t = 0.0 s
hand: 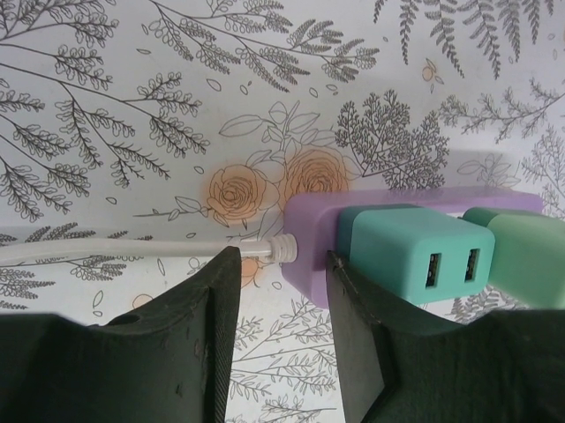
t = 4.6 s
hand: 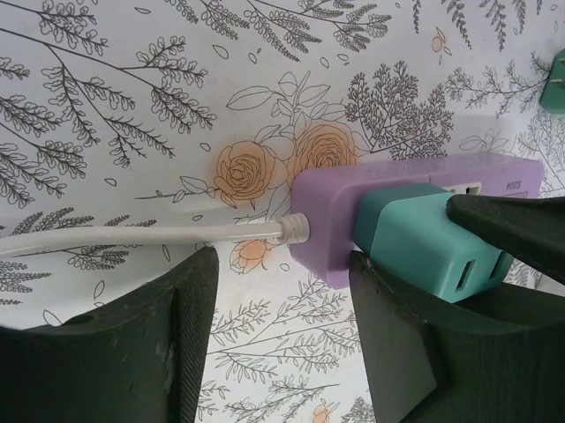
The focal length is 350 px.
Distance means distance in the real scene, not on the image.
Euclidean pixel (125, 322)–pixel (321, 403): 189 mm.
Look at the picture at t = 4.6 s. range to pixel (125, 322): 69 mm.
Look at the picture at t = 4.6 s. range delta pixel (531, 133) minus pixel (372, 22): 85 mm.
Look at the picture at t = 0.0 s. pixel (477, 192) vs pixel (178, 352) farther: Pixel (477, 192).
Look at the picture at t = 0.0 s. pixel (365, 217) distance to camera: 130 mm.
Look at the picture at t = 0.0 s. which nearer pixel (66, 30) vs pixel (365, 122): Pixel (66, 30).
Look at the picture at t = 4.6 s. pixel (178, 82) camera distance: 129 mm.
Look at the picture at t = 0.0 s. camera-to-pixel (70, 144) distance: 131 mm.
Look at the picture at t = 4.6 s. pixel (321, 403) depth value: 219 mm.
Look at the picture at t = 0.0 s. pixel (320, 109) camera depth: 169 mm.
